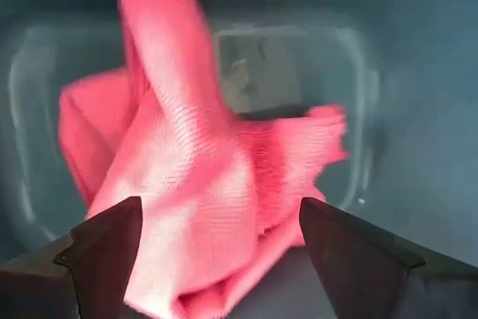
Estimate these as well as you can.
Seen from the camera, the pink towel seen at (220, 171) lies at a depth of 6 inches.
